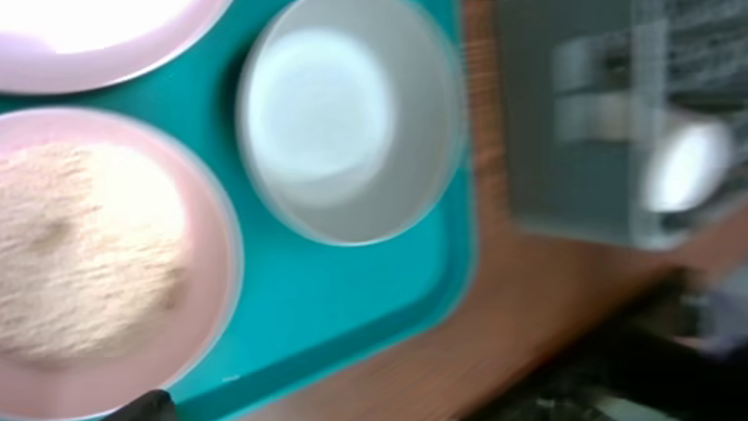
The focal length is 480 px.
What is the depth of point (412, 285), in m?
0.332
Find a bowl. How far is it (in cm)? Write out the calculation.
Pixel: (3, 390)
Opposite edges: (66, 108), (66, 420)
Apparent span = 420 - 108 = 312 px
Actual span ≈ 13.1 cm
Distance = focal length × actual span / apparent span = 480 × 13.1 / 312 = 20.2 cm
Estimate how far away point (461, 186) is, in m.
0.322
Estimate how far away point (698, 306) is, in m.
0.530
